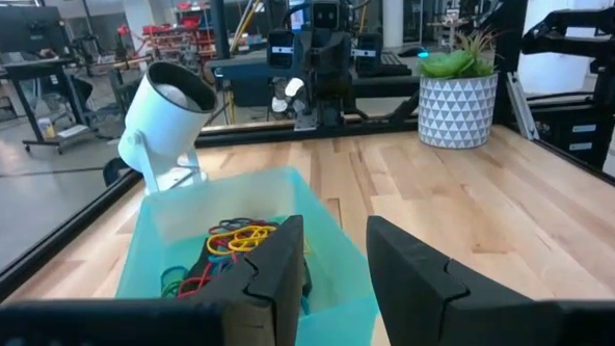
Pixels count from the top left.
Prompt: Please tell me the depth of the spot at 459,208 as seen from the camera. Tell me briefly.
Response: The range from the camera to the spot at 459,208 is 16.1 in.

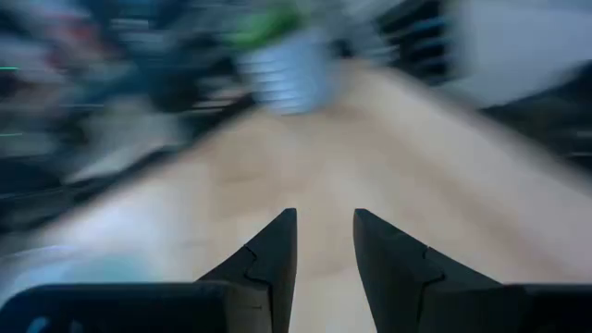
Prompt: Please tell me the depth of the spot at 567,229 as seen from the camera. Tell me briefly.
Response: The range from the camera to the spot at 567,229 is 8.5 in.

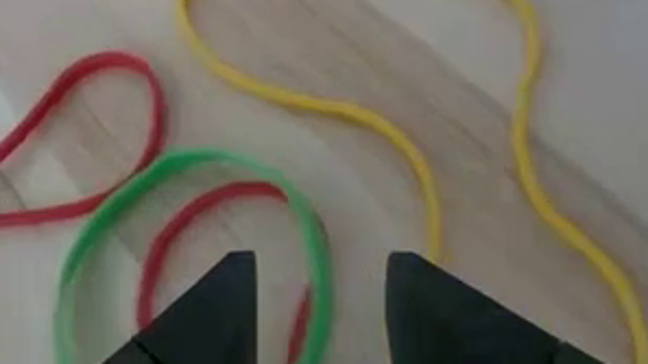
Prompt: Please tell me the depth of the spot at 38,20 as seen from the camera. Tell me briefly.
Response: The range from the camera to the spot at 38,20 is 6.3 in.

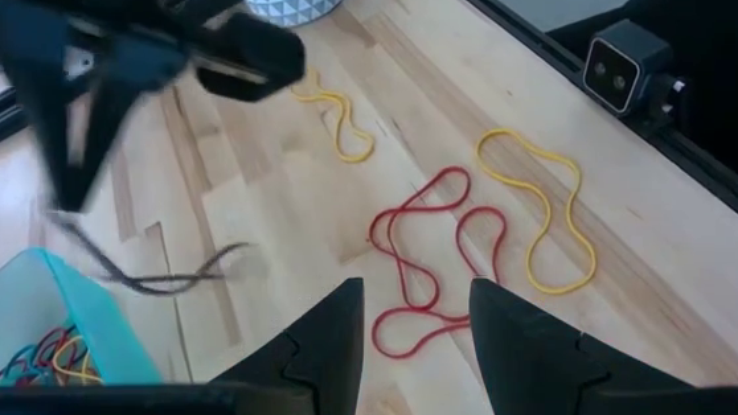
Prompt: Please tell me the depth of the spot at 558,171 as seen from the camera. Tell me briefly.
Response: The range from the camera to the spot at 558,171 is 11.9 in.

